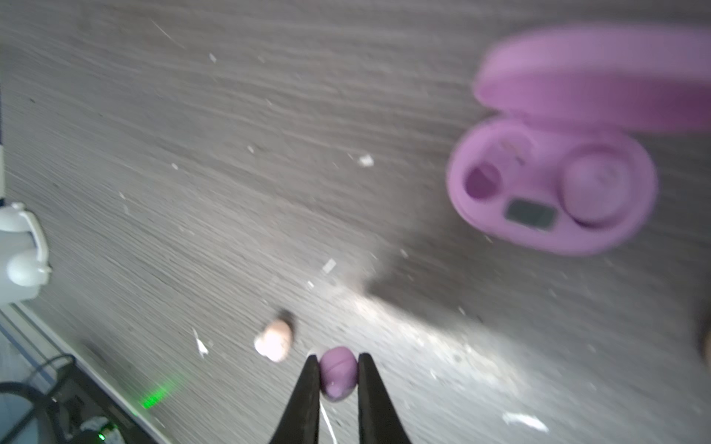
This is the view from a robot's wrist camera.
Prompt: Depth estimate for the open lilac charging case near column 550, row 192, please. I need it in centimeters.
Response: Approximately 8.5 centimeters

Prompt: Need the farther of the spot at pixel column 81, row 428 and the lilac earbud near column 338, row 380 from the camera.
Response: The spot at pixel column 81, row 428

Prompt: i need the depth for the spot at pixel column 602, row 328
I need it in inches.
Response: Approximately 3.9 inches

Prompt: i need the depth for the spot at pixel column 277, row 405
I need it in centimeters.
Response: Approximately 16.9 centimeters

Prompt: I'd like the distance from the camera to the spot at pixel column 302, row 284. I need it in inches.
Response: Approximately 5.9 inches

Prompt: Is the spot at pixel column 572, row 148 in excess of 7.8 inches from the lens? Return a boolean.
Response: False

